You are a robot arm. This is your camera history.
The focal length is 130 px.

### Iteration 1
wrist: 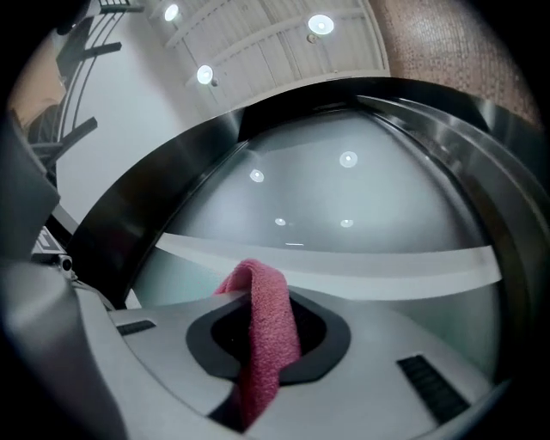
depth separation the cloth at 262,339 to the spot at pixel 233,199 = 24.2 cm.
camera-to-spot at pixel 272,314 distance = 6.5 cm.
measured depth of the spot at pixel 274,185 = 28.0 cm.
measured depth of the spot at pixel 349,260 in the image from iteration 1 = 12.9 cm.

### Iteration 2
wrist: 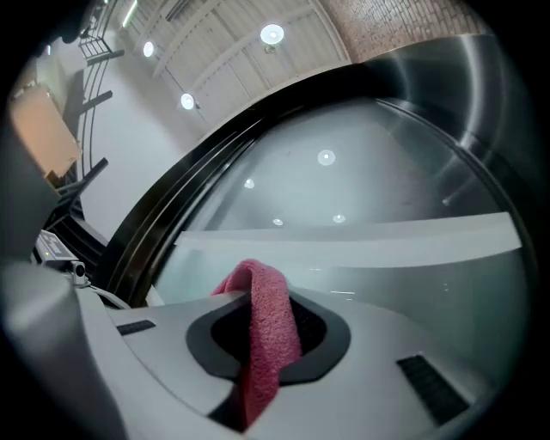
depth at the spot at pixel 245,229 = 22.9 cm.
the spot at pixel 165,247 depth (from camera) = 33.0 cm.
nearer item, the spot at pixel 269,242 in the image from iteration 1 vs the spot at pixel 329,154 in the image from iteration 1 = The spot at pixel 269,242 in the image from iteration 1.
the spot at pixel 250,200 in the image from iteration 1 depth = 27.2 cm.
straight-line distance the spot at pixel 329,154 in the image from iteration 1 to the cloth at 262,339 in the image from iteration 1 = 36.4 cm.
